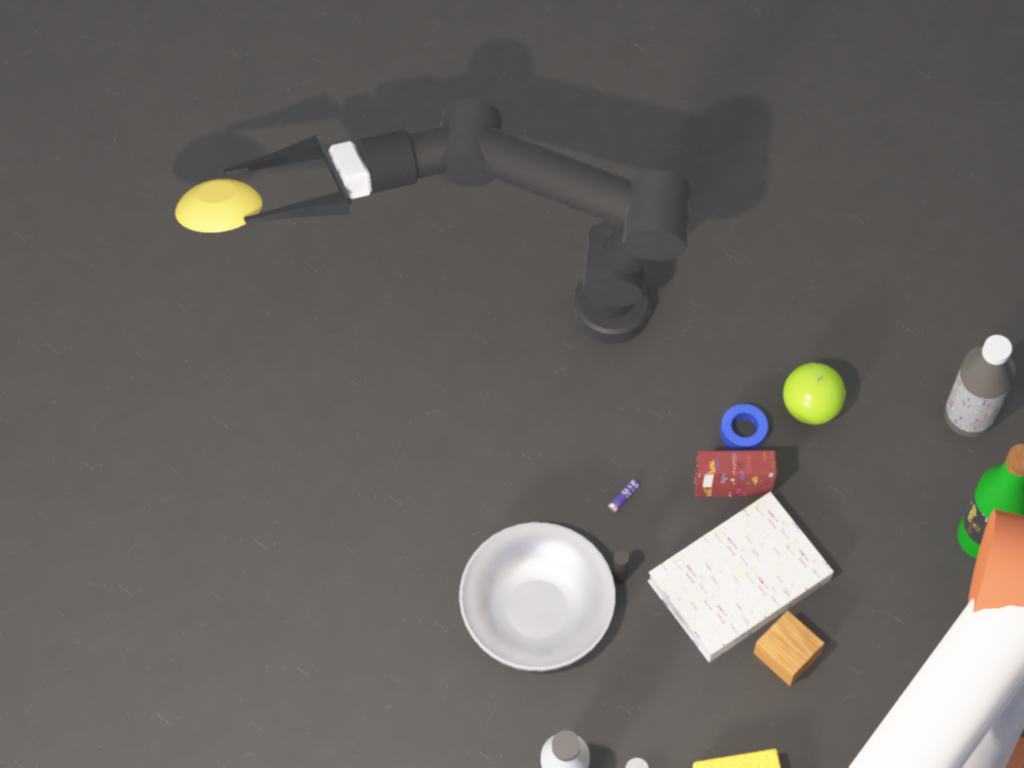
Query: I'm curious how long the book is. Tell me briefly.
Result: Somewhere around 0.18 m.
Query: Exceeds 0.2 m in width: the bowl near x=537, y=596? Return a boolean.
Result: false
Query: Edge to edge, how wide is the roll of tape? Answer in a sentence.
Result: My estimate is 0.05 m.
